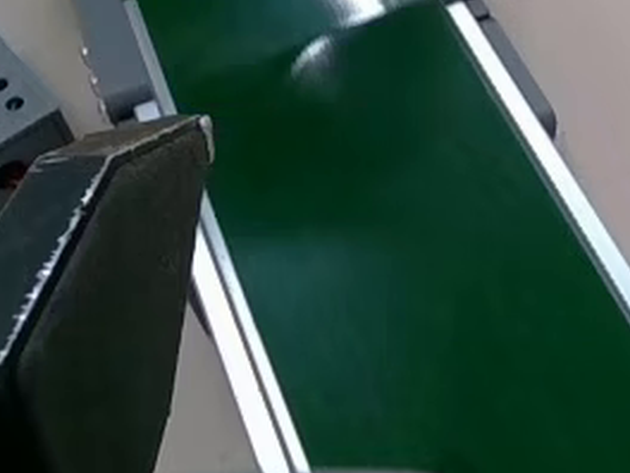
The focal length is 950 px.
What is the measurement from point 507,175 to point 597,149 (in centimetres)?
8.6

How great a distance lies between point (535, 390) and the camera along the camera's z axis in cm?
20.6

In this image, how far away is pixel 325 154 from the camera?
0.239 meters

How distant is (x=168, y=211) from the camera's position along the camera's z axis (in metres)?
0.089

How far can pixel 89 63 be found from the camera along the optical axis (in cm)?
25.7

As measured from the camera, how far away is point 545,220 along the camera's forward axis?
224 mm

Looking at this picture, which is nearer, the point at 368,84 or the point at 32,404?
the point at 32,404

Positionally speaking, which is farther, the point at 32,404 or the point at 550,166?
the point at 550,166

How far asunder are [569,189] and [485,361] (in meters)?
0.049

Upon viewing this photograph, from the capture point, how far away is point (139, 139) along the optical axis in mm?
85

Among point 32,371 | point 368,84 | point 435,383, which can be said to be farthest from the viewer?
point 368,84

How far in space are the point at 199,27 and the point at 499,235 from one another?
4.01 inches

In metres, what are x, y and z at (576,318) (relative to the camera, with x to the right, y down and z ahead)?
(0.059, 0.018, 0.212)

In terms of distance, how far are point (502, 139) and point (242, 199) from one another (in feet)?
0.217

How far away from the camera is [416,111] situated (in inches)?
9.53

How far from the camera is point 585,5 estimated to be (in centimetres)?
33.0

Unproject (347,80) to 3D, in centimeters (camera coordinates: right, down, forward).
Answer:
(0.9, -4.1, 24.9)

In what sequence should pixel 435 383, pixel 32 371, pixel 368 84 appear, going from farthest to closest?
pixel 368 84 → pixel 435 383 → pixel 32 371

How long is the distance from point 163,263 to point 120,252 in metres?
0.012

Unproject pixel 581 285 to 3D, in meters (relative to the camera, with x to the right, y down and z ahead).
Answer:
(0.061, 0.011, 0.216)

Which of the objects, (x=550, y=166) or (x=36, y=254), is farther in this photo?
(x=550, y=166)

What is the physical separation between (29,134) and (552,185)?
16.0 cm

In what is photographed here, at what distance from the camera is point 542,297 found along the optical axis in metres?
0.215
